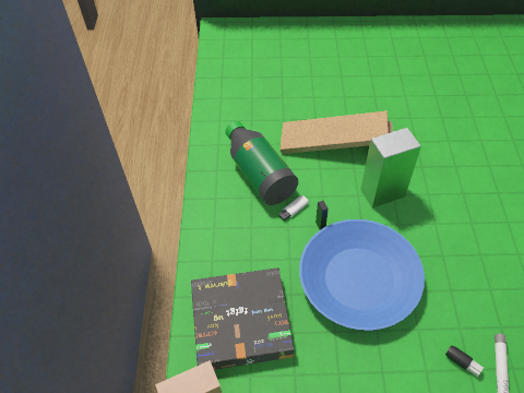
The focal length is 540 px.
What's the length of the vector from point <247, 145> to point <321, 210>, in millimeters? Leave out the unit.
151

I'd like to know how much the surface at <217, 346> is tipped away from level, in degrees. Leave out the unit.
0

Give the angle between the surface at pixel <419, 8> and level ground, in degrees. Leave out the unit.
90

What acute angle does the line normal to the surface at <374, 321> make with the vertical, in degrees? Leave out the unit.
33

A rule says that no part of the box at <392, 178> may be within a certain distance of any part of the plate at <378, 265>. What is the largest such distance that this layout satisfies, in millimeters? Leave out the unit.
39

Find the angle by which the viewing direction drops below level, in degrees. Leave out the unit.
54

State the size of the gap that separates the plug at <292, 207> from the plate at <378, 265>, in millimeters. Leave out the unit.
55

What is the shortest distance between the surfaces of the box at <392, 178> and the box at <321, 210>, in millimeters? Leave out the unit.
78

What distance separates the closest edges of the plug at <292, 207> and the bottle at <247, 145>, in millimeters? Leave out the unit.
10

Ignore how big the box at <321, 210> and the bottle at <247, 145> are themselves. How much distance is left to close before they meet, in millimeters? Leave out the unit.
56

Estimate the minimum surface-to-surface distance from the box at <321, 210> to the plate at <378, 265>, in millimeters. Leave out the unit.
9

